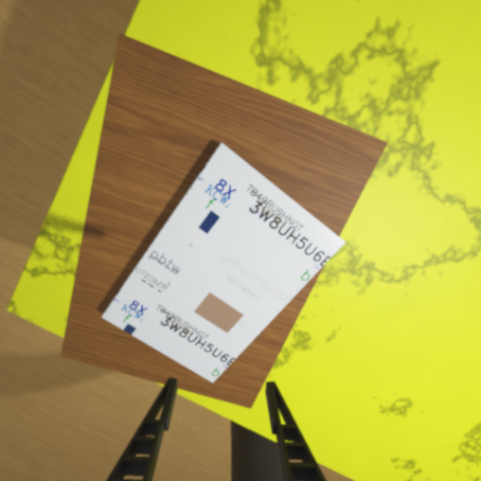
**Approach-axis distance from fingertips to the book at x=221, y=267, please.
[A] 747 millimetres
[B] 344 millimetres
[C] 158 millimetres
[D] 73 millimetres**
[C] 158 millimetres

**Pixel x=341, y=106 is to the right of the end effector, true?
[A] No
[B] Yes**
[B] Yes

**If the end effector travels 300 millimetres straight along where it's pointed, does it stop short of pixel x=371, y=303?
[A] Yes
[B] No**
[B] No

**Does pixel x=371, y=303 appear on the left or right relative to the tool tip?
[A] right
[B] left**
[A] right

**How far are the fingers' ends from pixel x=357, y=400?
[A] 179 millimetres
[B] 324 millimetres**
[B] 324 millimetres

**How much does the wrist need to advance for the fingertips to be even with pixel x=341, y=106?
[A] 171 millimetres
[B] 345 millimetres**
[A] 171 millimetres

